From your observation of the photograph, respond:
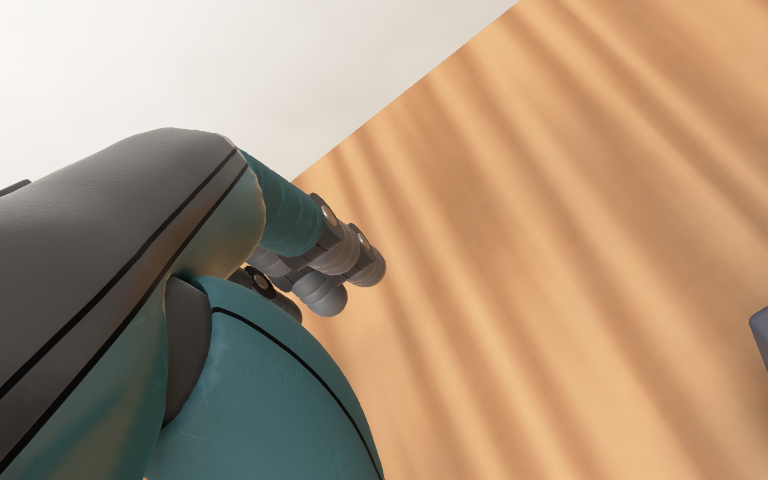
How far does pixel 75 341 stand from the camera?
0.221 feet

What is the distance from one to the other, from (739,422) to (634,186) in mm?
85

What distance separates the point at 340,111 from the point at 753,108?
711 millimetres

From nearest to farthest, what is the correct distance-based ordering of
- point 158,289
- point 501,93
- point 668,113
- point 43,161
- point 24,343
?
point 24,343 < point 158,289 < point 668,113 < point 501,93 < point 43,161

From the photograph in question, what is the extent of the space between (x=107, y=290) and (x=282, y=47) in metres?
0.775

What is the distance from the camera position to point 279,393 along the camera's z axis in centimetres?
9.0

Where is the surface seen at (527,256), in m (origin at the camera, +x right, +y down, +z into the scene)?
(0.052, 0.006, 0.243)

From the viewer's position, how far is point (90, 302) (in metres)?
0.071

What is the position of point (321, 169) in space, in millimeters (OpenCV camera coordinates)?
(-31, -35, 330)

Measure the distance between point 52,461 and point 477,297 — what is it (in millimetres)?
197

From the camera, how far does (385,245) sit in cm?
28.3

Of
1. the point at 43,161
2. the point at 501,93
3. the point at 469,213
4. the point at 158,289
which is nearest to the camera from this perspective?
the point at 158,289

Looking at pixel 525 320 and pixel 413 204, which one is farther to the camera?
pixel 413 204

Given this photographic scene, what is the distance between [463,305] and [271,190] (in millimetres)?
117

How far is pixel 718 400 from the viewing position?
0.187m

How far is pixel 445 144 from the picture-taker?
291 mm

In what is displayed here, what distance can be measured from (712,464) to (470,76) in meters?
0.188

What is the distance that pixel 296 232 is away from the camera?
6.46 inches

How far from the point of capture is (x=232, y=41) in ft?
2.561

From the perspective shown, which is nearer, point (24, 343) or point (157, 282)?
point (24, 343)

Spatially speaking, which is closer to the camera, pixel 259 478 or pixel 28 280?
pixel 28 280

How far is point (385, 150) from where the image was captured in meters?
0.311

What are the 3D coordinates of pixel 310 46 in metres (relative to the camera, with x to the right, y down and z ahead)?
(-0.090, -0.236, 0.817)
